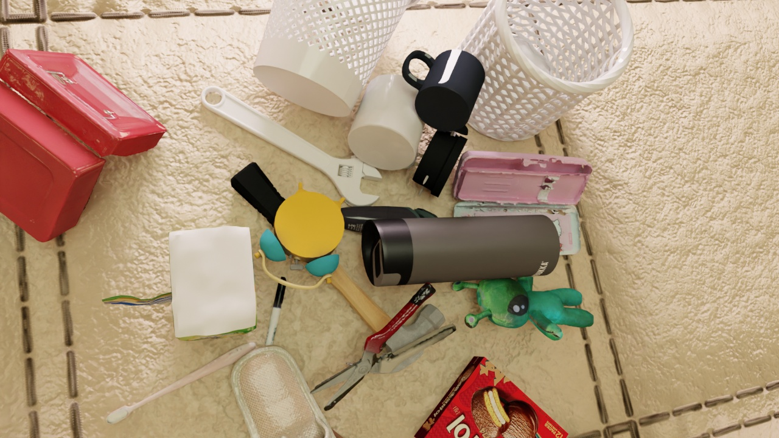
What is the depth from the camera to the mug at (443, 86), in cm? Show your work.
Edges: (402, 76), (485, 76)
Real size parallel to the image plane ≈ 10.5 cm
Apparent size = 485 − 402 = 83 px
Focal length ≈ 560 px
Depth = focal length × real size / apparent size = 560 × 10.5 / 83 = 70.8 cm
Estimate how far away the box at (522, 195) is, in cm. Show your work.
Edges: (452, 188), (584, 188)
Real size parallel to the image plane ≈ 19.0 cm
Apparent size = 584 − 452 = 132 px
Depth = focal length × real size / apparent size = 560 × 19.0 / 132 = 80.6 cm
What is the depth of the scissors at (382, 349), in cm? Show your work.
Edges: (326, 410), (436, 308)
Real size parallel to the image plane ≈ 18.3 cm
Apparent size = √((436 − 326)² + (410 − 308)²) = 150 px
Depth = focal length × real size / apparent size = 560 × 18.3 / 150 = 68.3 cm
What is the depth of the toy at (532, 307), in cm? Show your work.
Edges: (454, 290), (586, 311)
Real size parallel to the image plane ≈ 18.3 cm
Apparent size = √((586 − 454)² + (311 − 290)²) = 134 px
Depth = focal length × real size / apparent size = 560 × 18.3 / 134 = 76.5 cm
